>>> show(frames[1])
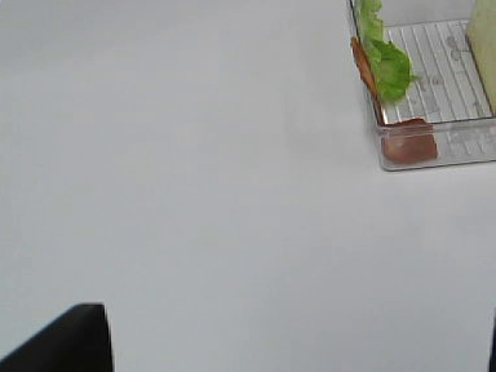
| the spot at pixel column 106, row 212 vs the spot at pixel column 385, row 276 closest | The spot at pixel column 385, row 276. |
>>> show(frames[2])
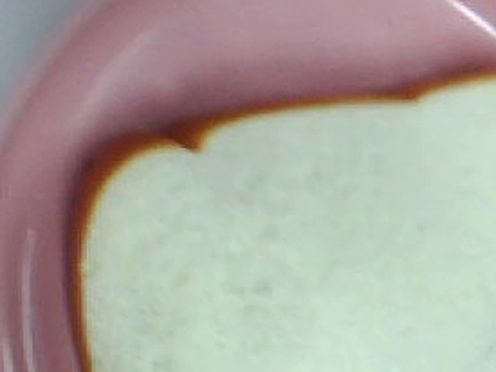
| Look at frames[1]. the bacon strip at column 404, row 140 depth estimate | 44.3 cm. |
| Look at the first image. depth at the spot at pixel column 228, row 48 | 58.1 cm. |
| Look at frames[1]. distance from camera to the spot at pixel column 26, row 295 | 43.6 cm. |
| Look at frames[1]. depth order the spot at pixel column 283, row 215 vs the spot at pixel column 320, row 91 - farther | The spot at pixel column 320, row 91. |
